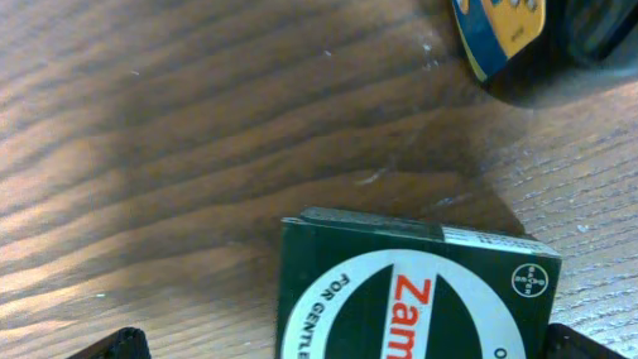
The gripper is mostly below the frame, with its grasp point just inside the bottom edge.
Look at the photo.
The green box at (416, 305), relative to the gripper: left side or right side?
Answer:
Right
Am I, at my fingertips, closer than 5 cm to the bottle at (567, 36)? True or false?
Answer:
False
